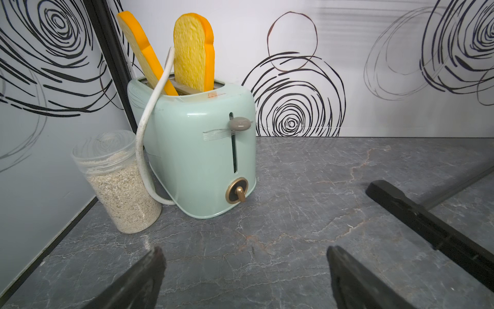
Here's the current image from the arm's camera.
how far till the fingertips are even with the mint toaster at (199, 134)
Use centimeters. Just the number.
12.1

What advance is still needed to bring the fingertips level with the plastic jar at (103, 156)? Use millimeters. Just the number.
106

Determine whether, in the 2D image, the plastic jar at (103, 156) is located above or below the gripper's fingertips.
above

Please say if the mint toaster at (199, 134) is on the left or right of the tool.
left

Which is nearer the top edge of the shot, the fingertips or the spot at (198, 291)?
the fingertips

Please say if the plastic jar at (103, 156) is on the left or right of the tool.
left

